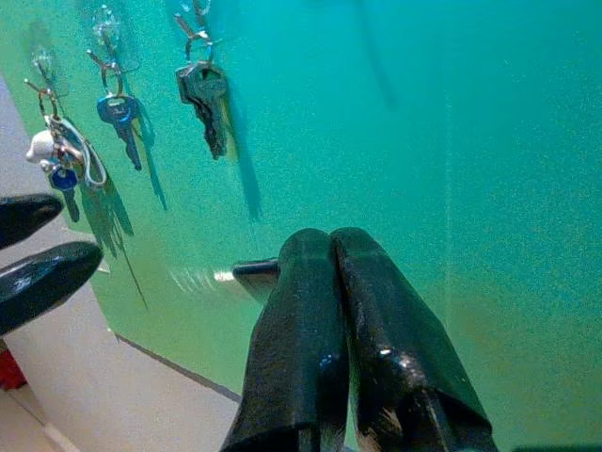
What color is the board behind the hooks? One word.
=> Green
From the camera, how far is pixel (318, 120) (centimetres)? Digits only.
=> 16.6
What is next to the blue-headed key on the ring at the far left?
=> A white charm
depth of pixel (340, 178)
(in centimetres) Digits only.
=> 17.0
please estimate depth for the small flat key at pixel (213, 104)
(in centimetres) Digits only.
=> 18.9
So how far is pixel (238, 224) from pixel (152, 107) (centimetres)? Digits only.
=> 9.1
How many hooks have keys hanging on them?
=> Three
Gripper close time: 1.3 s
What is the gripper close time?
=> 1.3 s
